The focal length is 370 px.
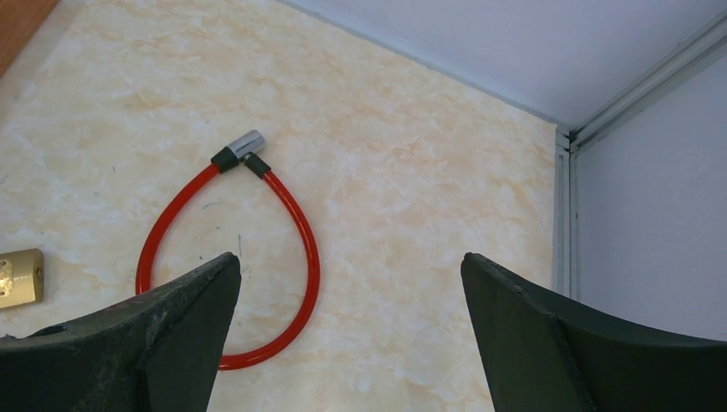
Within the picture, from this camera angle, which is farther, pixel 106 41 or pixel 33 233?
pixel 106 41

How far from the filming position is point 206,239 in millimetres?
378

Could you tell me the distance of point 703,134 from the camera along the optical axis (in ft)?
1.421

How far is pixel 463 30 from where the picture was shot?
548mm

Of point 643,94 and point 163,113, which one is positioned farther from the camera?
point 643,94

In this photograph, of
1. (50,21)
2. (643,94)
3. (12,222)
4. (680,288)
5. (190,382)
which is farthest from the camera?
(643,94)

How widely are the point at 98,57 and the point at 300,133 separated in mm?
251

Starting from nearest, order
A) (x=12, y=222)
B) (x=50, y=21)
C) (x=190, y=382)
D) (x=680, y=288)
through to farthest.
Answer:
(x=190, y=382) < (x=12, y=222) < (x=680, y=288) < (x=50, y=21)

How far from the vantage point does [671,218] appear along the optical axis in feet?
1.416

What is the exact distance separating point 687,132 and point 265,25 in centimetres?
57.0

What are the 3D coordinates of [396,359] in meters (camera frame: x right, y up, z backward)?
(0.034, -0.154, -0.380)

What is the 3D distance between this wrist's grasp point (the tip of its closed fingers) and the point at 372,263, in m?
0.271

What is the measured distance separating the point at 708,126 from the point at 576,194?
0.187m

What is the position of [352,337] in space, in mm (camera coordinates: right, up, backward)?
(-11, -131, -377)

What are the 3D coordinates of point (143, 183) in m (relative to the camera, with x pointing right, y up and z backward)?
(-0.230, 0.026, -0.385)

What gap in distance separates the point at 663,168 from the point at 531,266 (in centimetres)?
20.8

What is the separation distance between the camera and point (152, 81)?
43.8 cm

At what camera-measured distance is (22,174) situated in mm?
357

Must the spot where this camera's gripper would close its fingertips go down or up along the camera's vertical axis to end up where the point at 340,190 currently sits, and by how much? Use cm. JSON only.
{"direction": "up", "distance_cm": 4.3}

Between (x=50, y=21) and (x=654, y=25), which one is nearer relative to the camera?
(x=50, y=21)

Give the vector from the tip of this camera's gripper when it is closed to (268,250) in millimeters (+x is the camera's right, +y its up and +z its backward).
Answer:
(-96, -23, -242)

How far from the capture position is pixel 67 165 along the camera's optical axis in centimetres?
37.1

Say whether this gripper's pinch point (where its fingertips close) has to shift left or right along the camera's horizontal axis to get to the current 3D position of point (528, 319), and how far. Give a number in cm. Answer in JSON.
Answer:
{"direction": "right", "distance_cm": 4.5}

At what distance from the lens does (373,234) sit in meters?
0.432

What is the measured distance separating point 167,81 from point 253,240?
22.9 cm

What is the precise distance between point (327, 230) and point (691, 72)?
0.507 m

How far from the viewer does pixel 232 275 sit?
14.0 cm
